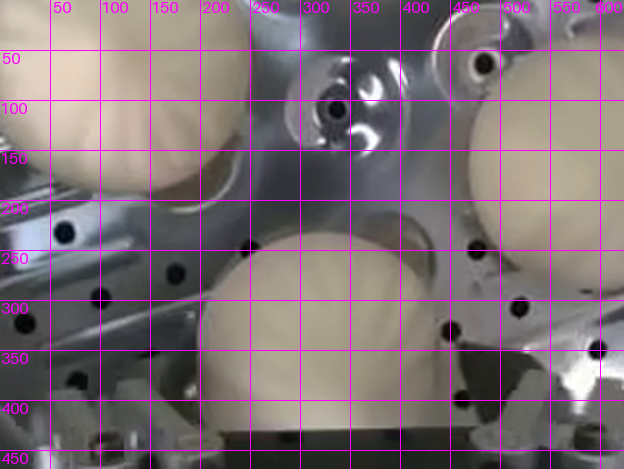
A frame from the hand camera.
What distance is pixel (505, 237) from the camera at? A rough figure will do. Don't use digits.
Twenty-two centimetres
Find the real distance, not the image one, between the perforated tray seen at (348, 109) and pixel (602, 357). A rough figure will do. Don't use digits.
Twelve centimetres
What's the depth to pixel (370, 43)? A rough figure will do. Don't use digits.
Twenty-three centimetres
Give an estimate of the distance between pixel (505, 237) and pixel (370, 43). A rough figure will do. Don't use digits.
Seven centimetres
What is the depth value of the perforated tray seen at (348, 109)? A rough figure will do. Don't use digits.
Twenty-three centimetres
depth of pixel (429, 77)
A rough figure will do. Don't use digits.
Twenty-three centimetres
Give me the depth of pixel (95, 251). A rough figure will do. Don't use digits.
Twenty-three centimetres
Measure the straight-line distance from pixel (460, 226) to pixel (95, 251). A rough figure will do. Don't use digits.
Eleven centimetres
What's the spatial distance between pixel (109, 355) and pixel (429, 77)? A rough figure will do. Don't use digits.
Thirteen centimetres
